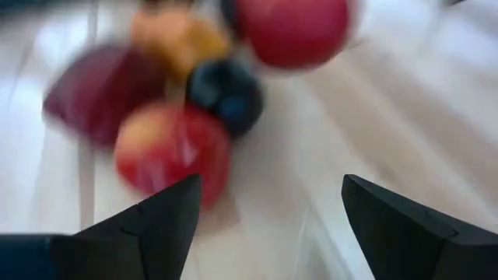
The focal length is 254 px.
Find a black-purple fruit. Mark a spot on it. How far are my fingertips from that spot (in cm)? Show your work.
Where the fingertips would meet: pixel (273, 185), depth ≈ 10.9 cm
Black-purple fruit: pixel (226, 92), depth ≈ 15.5 cm
Ahead = object depth − fingertip depth = 15.5 − 10.9 = 4.6 cm
Right of the fingertips ≈ -2.5 cm
Down from the fingertips ≈ -4.9 cm
Straight-line distance = √(ahead² + right² + down²) = √(4.6² + (-2.5)² + (-4.9)²) = 7.2 cm
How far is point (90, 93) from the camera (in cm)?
16.2
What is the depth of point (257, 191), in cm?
16.0
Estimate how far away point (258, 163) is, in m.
0.173
